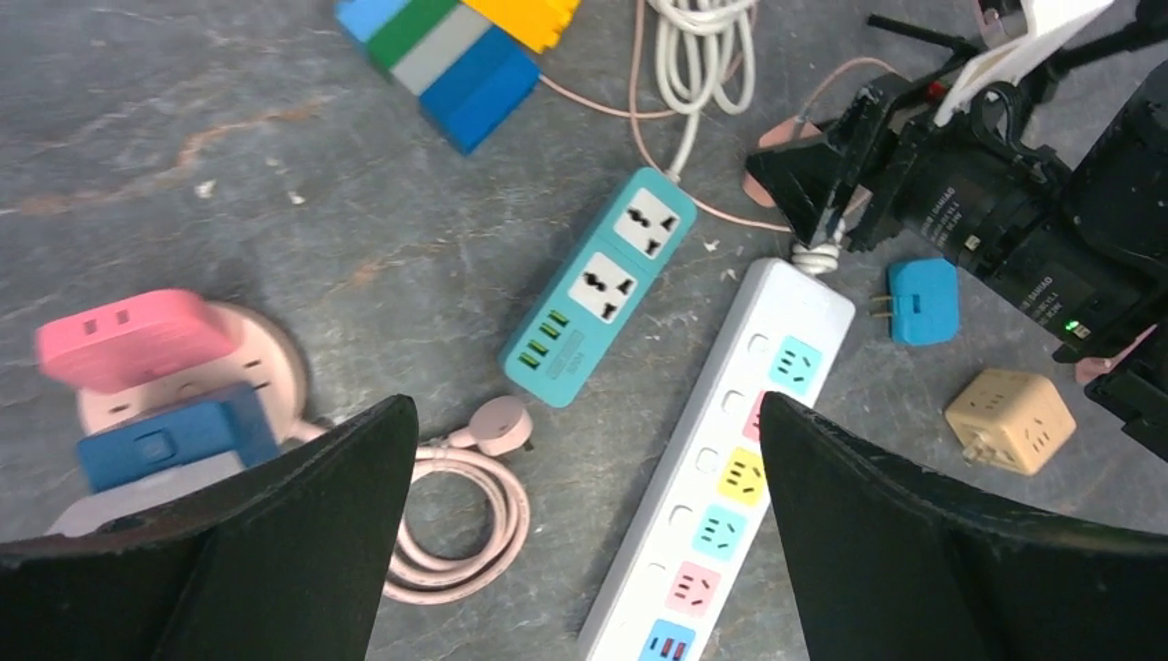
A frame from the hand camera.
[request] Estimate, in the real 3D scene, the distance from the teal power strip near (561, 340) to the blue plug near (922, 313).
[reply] 28.5 cm
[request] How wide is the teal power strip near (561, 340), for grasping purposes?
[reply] 5.2 cm
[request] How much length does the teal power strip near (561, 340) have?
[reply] 15.7 cm
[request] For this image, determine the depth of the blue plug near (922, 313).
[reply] 45.3 cm
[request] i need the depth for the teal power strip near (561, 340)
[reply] 36.5 cm
